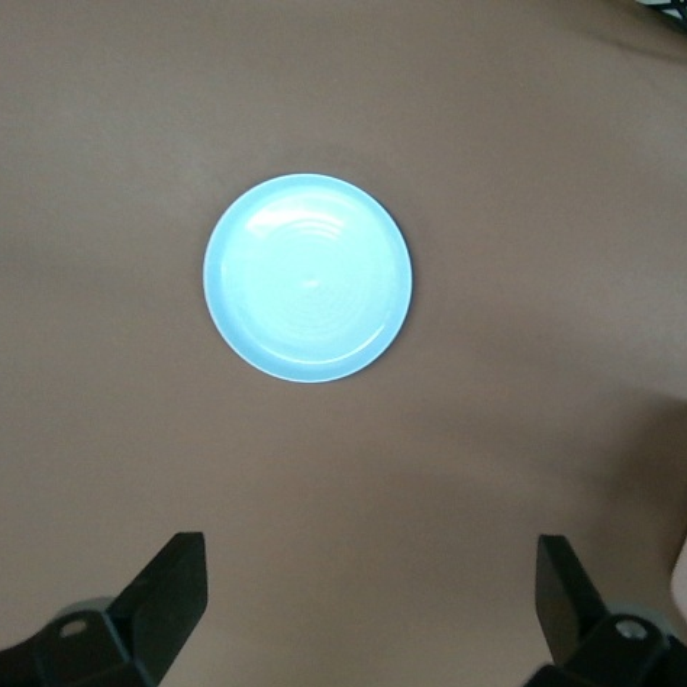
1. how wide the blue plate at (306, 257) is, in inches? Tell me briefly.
Somewhere near 7.3 inches.
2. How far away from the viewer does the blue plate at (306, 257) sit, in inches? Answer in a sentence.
Its depth is about 20.1 inches.
